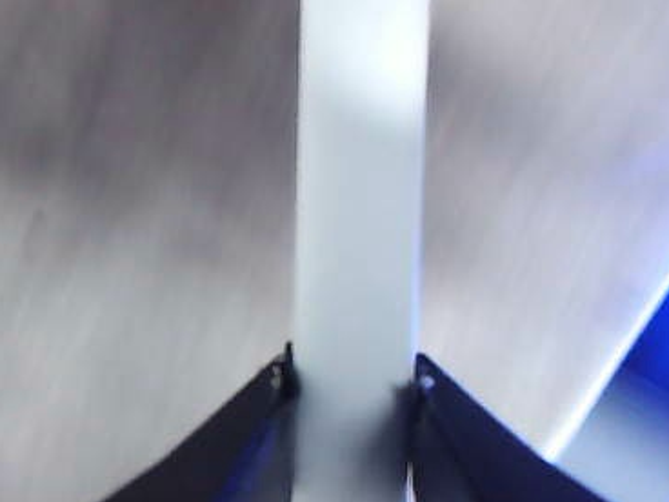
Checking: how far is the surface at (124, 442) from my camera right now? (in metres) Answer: 0.237 metres
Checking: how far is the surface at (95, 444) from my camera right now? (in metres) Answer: 0.239 metres
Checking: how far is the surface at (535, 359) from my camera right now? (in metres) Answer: 0.210 metres
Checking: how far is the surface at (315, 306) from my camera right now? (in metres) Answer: 0.115 metres
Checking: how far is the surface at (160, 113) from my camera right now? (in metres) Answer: 0.218 metres
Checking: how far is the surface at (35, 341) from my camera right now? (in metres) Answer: 0.237 metres
